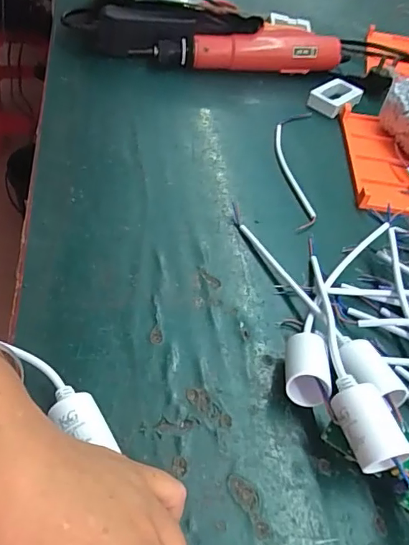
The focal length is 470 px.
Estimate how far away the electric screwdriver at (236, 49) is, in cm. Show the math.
Edges: (129, 51), (342, 50)
Actual size across the view ≈ 26.5 cm
Apparent size = √((342 - 129)² + (51 - 50)²) = 213 px
Distance from the camera = focal length · actual size / apparent size = 470 · 26.5 / 213 = 58.5 cm
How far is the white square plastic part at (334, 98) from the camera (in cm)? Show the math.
Edges: (316, 87), (354, 106)
Actual size across the view ≈ 5.0 cm
Apparent size = √((354 - 316)² + (106 - 87)²) = 42 px
Distance from the camera = focal length · actual size / apparent size = 470 · 5.0 / 42 = 56.0 cm
